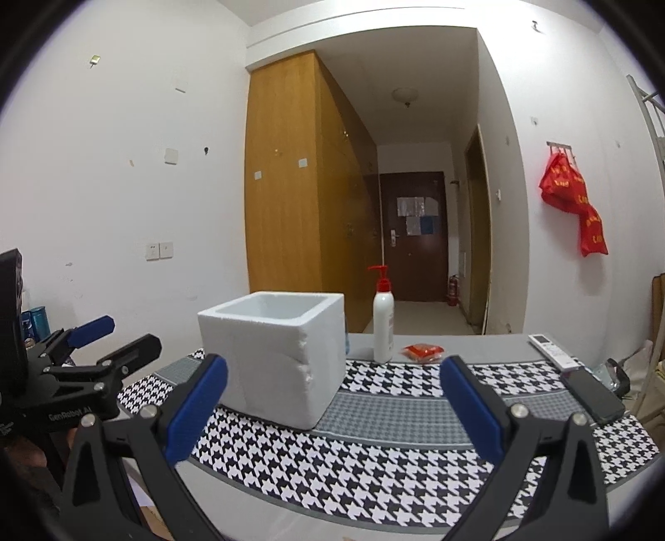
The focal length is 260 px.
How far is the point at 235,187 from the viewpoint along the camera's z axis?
63.23 inches

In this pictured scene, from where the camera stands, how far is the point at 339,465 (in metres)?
0.242

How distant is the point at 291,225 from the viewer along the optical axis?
63.94 inches

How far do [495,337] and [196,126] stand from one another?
178.7 cm

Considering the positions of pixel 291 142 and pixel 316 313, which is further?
pixel 291 142

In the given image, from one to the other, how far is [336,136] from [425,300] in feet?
9.328

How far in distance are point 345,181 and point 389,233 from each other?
6.387ft

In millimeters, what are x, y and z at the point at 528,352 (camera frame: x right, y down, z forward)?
(445, 157, 440)

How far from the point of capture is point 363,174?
2.776 meters

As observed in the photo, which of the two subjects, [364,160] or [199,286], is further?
[364,160]

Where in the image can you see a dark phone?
(592, 395)

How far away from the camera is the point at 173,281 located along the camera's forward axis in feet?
3.848

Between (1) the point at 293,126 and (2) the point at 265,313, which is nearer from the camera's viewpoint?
(2) the point at 265,313

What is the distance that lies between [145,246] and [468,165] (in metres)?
2.984

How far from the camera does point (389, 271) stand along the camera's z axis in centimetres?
394.6

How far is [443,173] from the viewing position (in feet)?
11.160

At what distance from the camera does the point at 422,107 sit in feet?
7.482

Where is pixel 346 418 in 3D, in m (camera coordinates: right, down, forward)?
(0.019, 0.197, 0.333)
